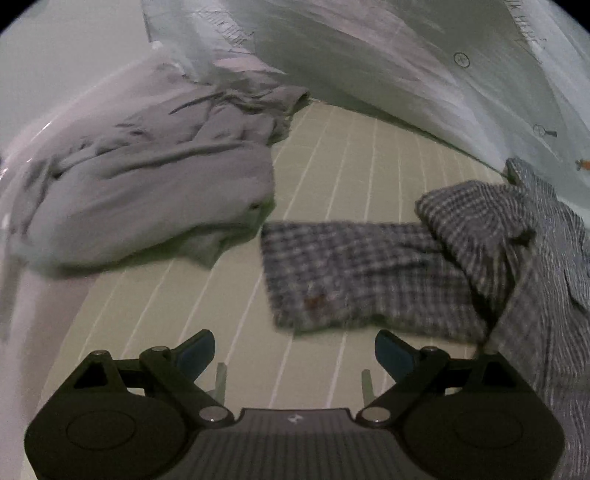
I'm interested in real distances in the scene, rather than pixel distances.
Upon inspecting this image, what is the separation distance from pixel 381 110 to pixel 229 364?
45.7cm

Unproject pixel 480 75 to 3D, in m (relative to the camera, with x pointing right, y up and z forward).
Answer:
(0.284, 0.301, 0.269)

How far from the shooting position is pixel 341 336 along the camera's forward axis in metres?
0.202

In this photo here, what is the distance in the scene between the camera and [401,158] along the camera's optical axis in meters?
0.353

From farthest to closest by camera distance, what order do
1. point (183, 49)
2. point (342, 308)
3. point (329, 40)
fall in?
point (183, 49) → point (329, 40) → point (342, 308)

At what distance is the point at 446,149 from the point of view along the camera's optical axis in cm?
40.2

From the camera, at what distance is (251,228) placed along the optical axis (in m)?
0.233

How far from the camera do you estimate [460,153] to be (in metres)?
0.406

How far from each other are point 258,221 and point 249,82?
12.06 inches

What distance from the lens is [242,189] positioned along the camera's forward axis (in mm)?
225

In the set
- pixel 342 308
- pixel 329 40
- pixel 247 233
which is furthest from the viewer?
pixel 329 40

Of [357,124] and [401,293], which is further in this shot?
[357,124]

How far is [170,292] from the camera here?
20.4cm

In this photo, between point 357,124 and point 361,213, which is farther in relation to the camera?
point 357,124

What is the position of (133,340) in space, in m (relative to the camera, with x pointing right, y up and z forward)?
(-0.122, -0.052, 0.178)

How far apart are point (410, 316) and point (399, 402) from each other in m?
0.160

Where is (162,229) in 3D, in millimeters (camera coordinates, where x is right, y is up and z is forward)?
(-107, 34, 203)

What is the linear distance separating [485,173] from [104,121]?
2.077 ft

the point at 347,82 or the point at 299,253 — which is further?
the point at 347,82

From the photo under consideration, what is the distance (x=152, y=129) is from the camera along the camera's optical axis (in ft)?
0.817

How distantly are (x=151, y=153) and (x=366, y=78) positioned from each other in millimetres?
354

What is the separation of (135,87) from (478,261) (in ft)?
1.836

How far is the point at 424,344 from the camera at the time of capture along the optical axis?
0.205 m
